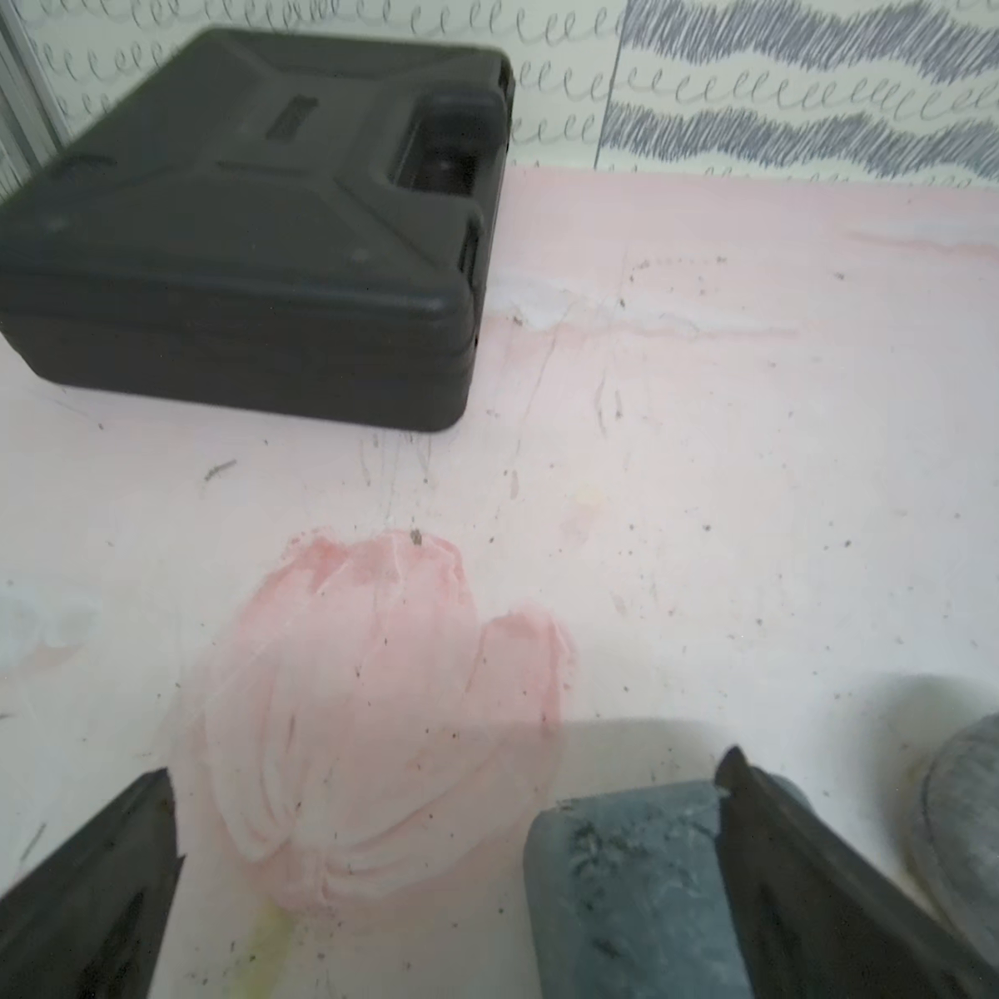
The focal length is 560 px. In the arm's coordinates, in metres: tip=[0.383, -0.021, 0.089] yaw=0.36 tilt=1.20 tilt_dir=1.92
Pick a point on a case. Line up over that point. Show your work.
Case: at (241, 251)
Going straight down, the gripper lands at: (449, 882)
Gap right in the picture: about -0.073 m
Gap up in the picture: about 0.165 m
Picture right, in the arm's axes = (cos(yaw), sin(yaw)) = (cos(0.36), sin(0.36)) = (0.936, 0.352)
Picture up, in the arm's axes = (-sin(yaw), cos(yaw)) = (-0.352, 0.936)
Move = gap right * picture right + gap up * picture up = -0.073 * (0.936, 0.352) + 0.165 * (-0.352, 0.936) = (-0.126, 0.129) m
Goal = tip + move = (0.383, -0.021) + (-0.126, 0.129) = (0.257, 0.108) m
Distance to move = sqrt((-0.126)^2 + 0.129^2) = 0.180 m
Lined up before moving (within 0.02 m)? 0.180 >= 0.02, so no
